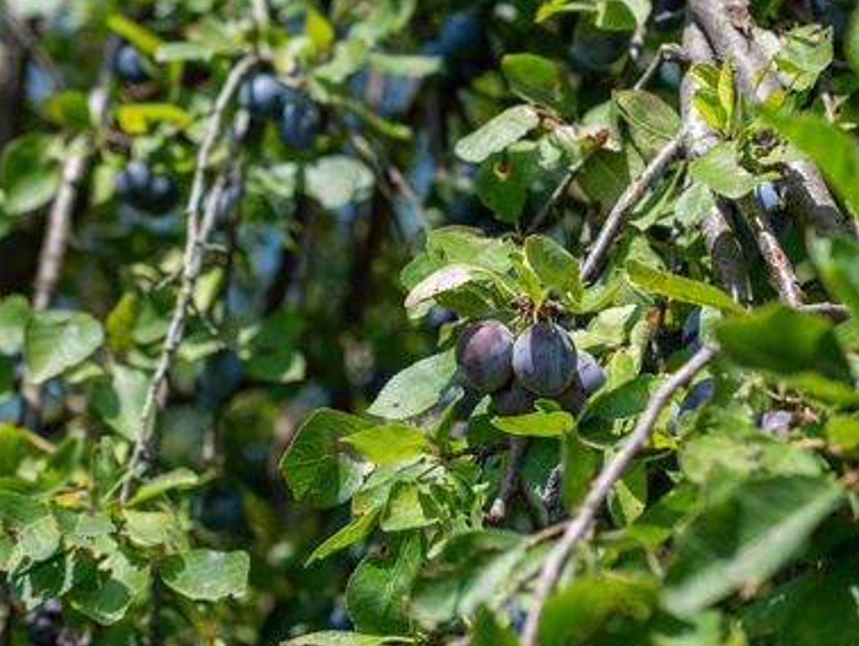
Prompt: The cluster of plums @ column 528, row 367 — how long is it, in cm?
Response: 5.5

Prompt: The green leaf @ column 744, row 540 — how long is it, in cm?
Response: 5.4

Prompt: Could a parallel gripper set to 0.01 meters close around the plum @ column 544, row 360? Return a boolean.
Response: false

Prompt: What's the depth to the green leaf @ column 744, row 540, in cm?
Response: 33.7

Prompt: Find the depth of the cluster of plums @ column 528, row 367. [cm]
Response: 45.9

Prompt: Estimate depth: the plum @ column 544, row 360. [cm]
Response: 45.8

